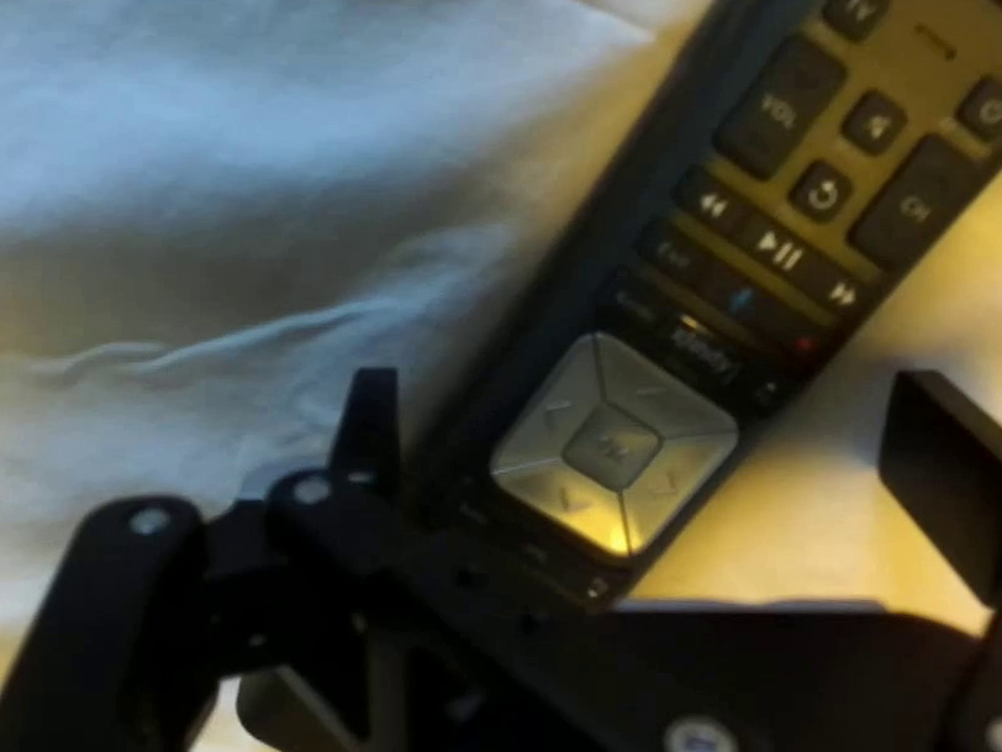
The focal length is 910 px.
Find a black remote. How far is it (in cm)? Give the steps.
Pixel: (868, 80)
Opposite edges: (611, 166), (838, 347)
Span in the image = sqrt((838 - 611)^2 + (347 - 166)^2) = 290 px
Actual span: about 4.9 cm
Depth = focal length * actual span / span in the image = 910 * 4.9 / 290 = 15.4 cm
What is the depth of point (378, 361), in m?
0.166
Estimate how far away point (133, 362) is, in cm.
16.7
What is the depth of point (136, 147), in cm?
15.6
